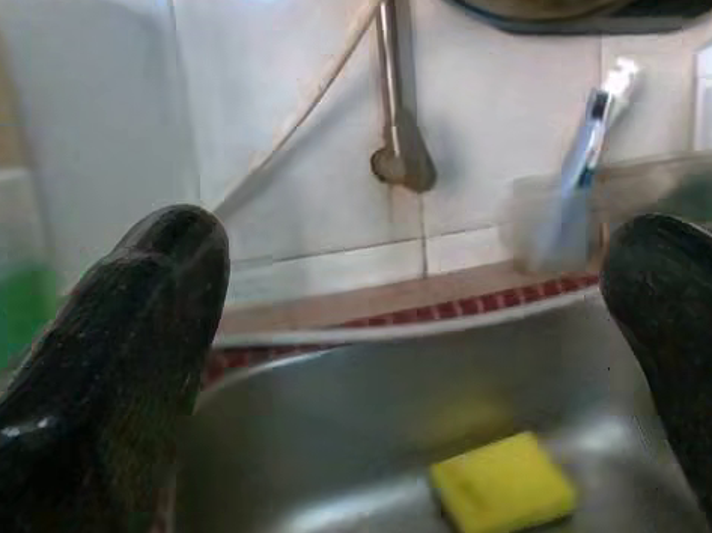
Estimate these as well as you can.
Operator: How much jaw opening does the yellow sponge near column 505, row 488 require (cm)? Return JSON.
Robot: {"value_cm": 6.7}
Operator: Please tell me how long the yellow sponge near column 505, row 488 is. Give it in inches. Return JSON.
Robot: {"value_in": 3.8}
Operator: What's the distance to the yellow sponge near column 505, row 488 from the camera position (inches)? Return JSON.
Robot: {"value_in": 18.3}
